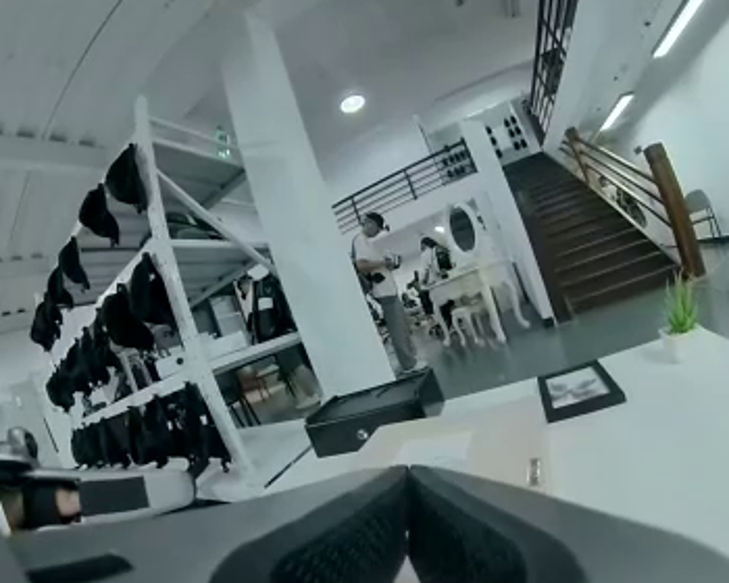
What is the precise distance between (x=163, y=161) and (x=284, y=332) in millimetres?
883

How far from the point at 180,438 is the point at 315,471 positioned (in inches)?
28.34

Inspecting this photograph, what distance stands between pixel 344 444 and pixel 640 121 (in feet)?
17.982

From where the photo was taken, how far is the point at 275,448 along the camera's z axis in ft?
4.034

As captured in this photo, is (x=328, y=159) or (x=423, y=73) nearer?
(x=423, y=73)

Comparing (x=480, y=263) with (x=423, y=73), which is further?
(x=423, y=73)

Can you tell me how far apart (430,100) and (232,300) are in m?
5.665

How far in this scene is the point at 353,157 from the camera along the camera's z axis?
263.72 inches

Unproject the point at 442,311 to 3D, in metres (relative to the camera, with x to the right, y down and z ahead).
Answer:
(0.899, 0.225, 3.539)

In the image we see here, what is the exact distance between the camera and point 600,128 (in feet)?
12.507

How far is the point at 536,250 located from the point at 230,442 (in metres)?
2.662

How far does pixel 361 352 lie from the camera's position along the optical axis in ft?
4.132

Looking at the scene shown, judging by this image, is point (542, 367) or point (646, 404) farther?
point (542, 367)

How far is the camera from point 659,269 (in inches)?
88.35

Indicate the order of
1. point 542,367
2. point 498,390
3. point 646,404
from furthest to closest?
point 542,367, point 498,390, point 646,404

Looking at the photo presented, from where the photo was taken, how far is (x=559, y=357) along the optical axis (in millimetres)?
1830

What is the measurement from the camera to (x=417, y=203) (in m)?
6.228

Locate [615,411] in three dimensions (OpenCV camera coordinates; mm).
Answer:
(313, 149, 303)

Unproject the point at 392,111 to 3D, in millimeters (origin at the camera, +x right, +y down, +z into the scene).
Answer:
(498, -3750, 6093)

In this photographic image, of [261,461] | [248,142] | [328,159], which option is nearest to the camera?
[261,461]

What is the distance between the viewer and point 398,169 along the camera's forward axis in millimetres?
6513

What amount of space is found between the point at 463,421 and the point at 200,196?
5.654 ft

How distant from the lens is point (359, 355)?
1.241m
